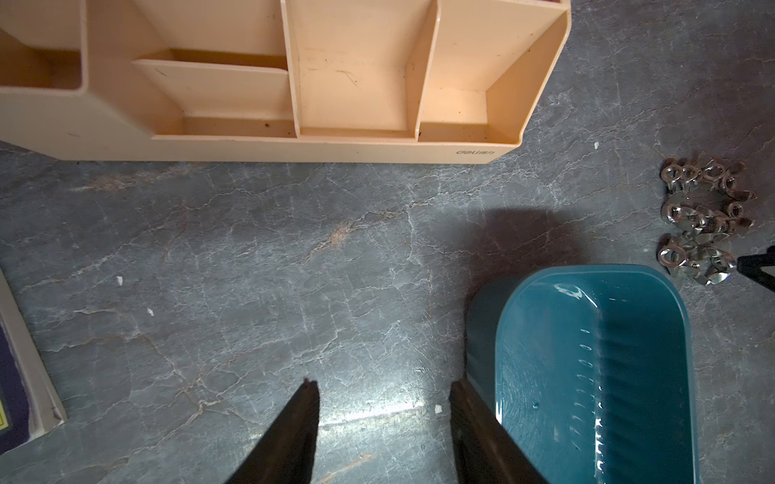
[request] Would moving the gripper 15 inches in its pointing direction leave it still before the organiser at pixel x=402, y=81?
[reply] no
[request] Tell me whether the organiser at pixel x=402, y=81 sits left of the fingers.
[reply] no
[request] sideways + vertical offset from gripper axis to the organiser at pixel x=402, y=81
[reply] right 0.5 inches, up 3.7 inches
